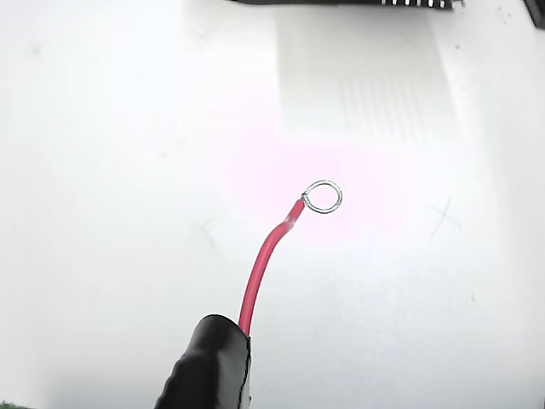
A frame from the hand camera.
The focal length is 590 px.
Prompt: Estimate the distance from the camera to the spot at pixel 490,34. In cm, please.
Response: 30.9 centimeters

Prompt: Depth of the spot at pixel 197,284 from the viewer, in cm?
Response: 24.5 centimeters

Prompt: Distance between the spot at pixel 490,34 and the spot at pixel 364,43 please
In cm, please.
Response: 7.8 centimeters

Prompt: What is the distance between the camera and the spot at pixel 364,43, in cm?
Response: 30.3 centimeters

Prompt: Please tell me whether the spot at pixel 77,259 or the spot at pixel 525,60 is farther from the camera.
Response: the spot at pixel 525,60

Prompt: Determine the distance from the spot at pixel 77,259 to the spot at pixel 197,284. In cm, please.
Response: 5.7 centimeters

